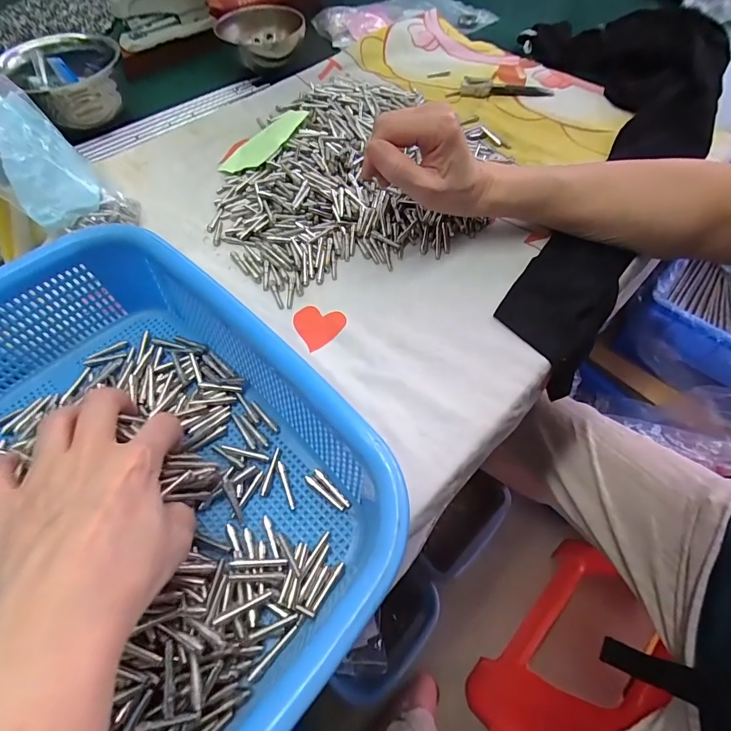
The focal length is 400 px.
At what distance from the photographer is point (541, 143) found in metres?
0.399

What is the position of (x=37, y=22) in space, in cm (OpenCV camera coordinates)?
(-46.8, -49.2, 55.2)

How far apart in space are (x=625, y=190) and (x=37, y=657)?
405 millimetres

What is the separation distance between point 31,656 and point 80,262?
22.3cm

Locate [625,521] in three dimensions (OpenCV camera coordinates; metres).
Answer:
(0.291, 0.172, 0.460)

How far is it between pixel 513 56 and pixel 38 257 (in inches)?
21.61

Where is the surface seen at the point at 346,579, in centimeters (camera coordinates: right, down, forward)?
(-1.0, 11.2, 22.1)

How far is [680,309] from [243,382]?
90.7 centimetres

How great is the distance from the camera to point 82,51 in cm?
41.9

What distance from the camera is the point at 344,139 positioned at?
15.55 inches

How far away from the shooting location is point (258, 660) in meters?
0.207

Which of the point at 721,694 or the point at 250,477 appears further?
the point at 721,694

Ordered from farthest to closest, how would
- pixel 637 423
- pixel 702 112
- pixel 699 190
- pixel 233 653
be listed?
1. pixel 637 423
2. pixel 702 112
3. pixel 699 190
4. pixel 233 653

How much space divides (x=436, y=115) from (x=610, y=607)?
974 millimetres

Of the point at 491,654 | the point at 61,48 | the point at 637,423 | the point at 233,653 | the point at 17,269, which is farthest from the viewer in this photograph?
the point at 491,654

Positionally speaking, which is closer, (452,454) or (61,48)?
(452,454)

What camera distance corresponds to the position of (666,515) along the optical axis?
44.0 centimetres

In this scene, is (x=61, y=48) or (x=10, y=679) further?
(x=61, y=48)

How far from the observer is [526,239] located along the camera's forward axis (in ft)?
1.107

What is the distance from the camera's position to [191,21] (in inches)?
19.32

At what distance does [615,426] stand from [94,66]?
0.755 m

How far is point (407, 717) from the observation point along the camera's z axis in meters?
0.671

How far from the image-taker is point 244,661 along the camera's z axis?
0.206 metres
